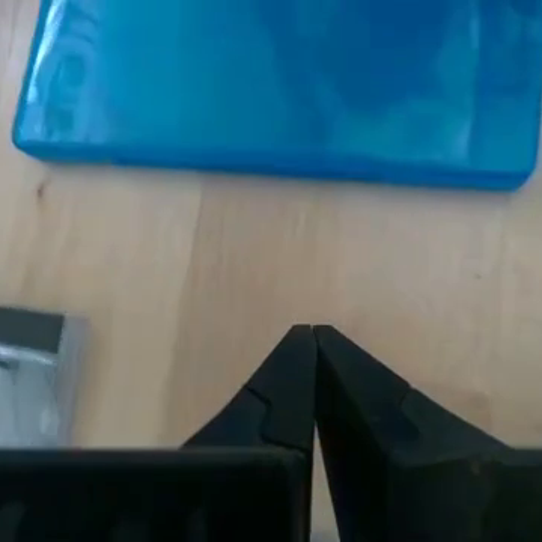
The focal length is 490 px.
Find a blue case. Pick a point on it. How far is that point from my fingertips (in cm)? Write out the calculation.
Where the fingertips would meet: at (319, 350), depth ≈ 10.9 cm
Blue case: at (350, 89), depth ≈ 14.4 cm
Ahead = object depth - fingertip depth = 14.4 - 10.9 = 3.5 cm
Right of the fingertips ≈ 1.3 cm
Down from the fingertips ≈ -7.2 cm
Total distance = √(ahead² + right² + down²) = √(3.5² + 1.3² + (-7.2)²) = 8.1 cm
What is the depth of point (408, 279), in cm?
14.1
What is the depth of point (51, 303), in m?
0.17
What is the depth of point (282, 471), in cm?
3.3
